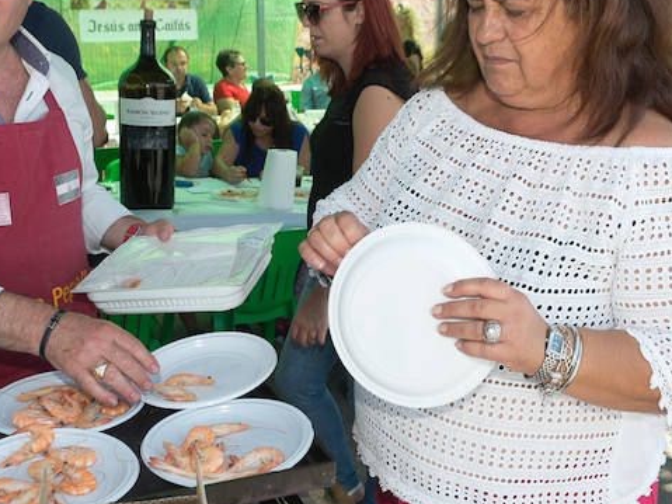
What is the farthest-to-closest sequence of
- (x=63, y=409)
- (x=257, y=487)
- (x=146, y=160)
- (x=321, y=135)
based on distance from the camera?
(x=146, y=160) → (x=321, y=135) → (x=63, y=409) → (x=257, y=487)

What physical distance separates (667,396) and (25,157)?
1465mm

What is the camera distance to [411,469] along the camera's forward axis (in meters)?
1.60

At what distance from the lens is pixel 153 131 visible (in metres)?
3.60

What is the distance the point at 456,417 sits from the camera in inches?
59.3

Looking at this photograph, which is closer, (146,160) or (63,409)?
(63,409)

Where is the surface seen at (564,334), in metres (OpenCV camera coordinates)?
(0.37, 0.14, 1.30)

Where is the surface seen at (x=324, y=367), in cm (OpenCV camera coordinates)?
(-5, 46, 313)

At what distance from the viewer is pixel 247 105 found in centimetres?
559

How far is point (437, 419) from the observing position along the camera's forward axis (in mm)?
1531

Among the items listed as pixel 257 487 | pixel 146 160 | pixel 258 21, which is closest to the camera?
pixel 257 487

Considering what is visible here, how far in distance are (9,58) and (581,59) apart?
4.53 ft

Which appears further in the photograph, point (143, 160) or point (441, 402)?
point (143, 160)

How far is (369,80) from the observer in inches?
110

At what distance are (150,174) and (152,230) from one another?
186 cm

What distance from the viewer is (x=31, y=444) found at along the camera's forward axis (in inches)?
54.0

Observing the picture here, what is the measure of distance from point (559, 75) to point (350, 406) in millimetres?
3047

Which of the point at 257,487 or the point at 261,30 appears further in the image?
the point at 261,30

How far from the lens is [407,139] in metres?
1.80

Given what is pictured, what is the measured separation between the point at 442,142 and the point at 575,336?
57cm

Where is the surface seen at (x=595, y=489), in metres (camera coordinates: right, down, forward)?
(0.50, 0.46, 1.53)

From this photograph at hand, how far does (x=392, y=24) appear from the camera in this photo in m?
2.99

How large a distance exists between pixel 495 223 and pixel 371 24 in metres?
1.63
